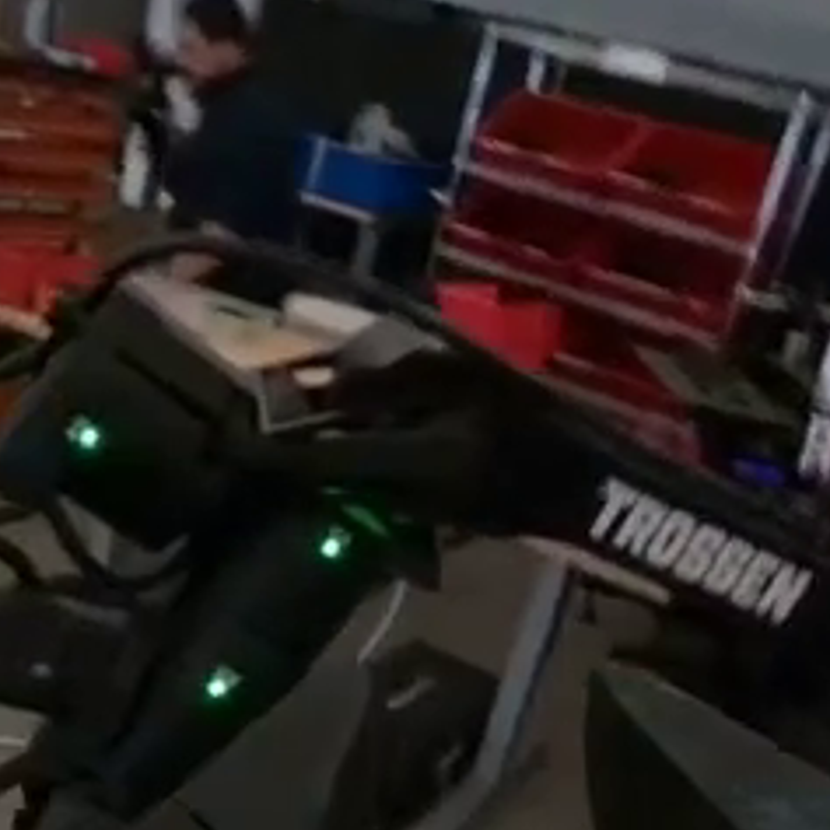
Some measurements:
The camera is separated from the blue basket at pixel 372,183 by 446 cm.
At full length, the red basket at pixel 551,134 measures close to 51 cm.
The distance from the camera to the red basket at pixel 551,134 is 421 cm.
